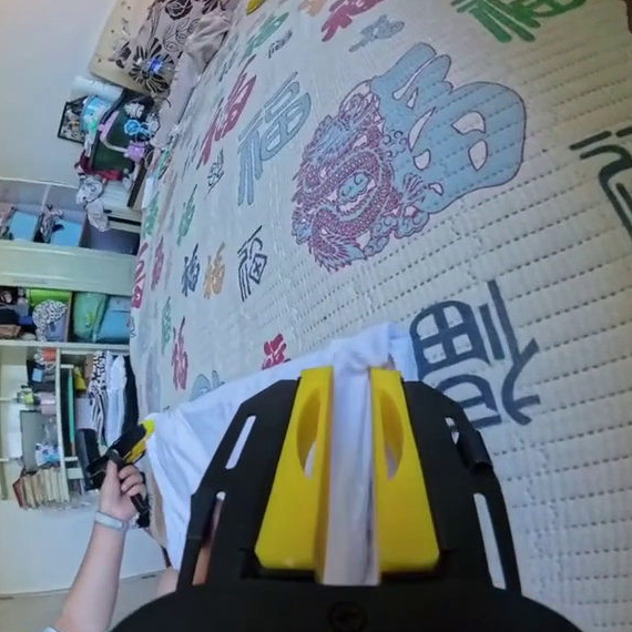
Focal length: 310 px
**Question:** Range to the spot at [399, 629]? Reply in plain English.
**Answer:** Along the camera's viewing axis, the spot at [399, 629] is 3.2 cm out.

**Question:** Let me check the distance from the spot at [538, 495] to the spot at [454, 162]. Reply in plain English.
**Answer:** A string stretched from the spot at [538, 495] to the spot at [454, 162] would measure 17.1 cm.

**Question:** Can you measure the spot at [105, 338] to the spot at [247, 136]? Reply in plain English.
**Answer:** distance from the spot at [105, 338] to the spot at [247, 136] is roughly 240.0 cm

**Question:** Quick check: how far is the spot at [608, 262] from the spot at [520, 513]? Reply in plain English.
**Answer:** The spot at [520, 513] lies at a distance from the spot at [608, 262] of about 11.4 cm.

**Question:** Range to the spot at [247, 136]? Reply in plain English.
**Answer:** The camera is separated from the spot at [247, 136] by 37.3 cm.

